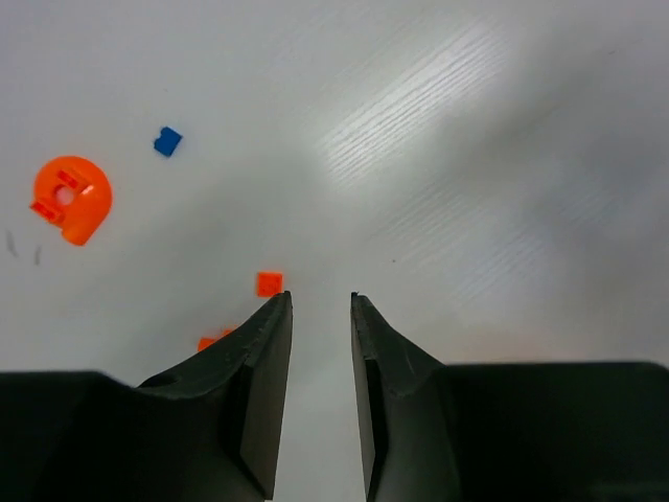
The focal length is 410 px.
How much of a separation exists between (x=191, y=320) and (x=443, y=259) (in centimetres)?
17.8

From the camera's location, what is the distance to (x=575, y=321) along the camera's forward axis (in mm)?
299

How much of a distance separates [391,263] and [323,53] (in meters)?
0.142

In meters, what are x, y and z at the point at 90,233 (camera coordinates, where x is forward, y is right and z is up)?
(0.263, -0.161, 0.011)

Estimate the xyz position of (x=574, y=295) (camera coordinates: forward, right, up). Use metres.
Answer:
(0.296, 0.172, -0.032)

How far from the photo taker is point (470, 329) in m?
0.294

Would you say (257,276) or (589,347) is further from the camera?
(589,347)

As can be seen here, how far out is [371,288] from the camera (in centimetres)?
28.4

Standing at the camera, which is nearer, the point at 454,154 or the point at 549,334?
the point at 454,154

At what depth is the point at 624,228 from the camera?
0.290 m

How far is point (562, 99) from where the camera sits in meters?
0.271

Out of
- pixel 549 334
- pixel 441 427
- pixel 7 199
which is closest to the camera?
pixel 441 427

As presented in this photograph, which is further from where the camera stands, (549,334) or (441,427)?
(549,334)

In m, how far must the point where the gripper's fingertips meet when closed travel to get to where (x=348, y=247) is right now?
0.131

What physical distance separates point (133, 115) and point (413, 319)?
22.7cm

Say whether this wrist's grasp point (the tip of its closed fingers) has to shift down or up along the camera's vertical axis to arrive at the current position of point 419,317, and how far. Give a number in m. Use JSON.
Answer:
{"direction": "down", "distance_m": 0.028}

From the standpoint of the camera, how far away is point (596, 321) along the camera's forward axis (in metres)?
0.301

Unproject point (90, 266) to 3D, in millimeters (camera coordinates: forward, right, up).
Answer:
(267, -163, -10)

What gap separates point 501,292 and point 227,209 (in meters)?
0.198

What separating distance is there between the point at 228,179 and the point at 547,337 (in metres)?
0.253

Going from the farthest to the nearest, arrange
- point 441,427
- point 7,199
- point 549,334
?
point 549,334 → point 7,199 → point 441,427

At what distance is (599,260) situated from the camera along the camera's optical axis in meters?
0.292

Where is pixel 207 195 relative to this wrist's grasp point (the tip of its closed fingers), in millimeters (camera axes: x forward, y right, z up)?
(116, -78, 55)

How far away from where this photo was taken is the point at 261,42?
0.252 m

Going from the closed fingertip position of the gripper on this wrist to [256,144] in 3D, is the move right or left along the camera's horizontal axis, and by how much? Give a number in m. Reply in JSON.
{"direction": "left", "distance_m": 0.046}

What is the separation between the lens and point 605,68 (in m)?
0.270

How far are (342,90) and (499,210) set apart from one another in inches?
5.23
